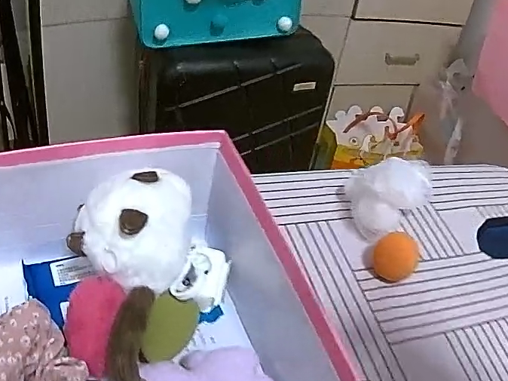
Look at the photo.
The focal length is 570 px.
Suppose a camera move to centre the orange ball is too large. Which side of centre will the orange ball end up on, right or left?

left

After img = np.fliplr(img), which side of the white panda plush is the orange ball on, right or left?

left

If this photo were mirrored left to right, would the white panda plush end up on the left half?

no

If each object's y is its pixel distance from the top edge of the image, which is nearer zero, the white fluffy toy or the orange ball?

the white fluffy toy

